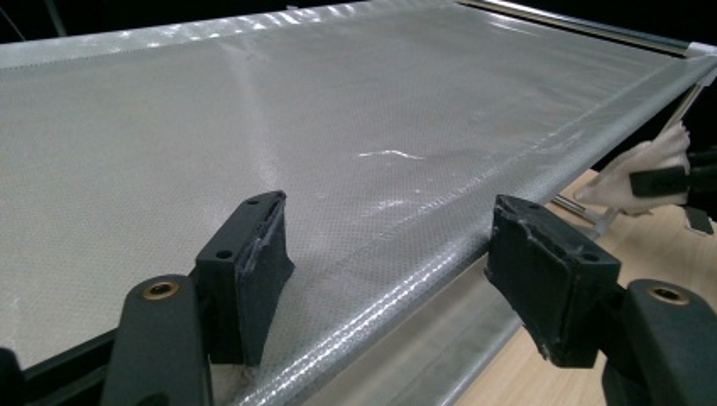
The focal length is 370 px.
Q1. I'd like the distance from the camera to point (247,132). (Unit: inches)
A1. 8.7

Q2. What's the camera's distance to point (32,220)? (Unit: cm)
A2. 16.3

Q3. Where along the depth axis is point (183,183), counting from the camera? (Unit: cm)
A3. 18.3

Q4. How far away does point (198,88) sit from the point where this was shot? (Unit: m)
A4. 0.267

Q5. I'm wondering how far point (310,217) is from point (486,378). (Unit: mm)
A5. 199

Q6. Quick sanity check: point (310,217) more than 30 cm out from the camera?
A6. no

